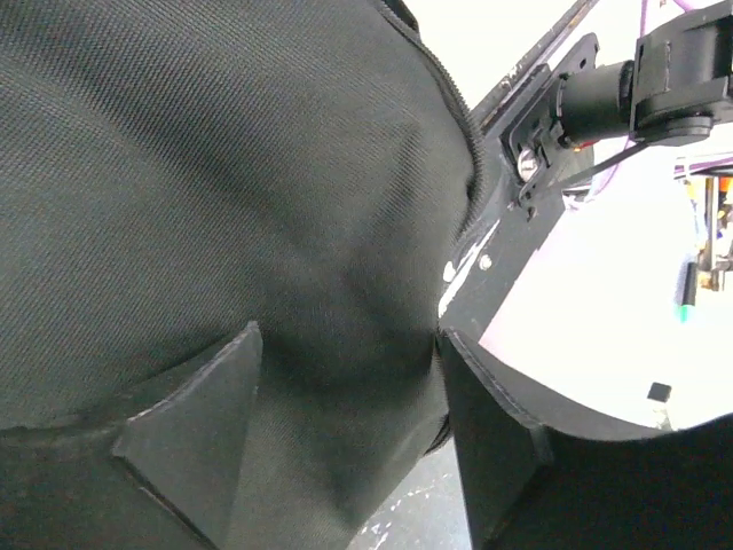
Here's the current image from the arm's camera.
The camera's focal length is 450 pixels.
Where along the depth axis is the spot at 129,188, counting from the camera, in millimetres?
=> 124 millimetres
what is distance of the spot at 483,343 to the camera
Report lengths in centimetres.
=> 37.5 centimetres
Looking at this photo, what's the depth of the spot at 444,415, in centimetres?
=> 18.8 centimetres
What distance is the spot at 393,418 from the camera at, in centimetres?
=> 17.6 centimetres
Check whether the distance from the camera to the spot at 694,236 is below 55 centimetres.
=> no
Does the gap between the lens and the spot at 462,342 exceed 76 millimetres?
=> yes
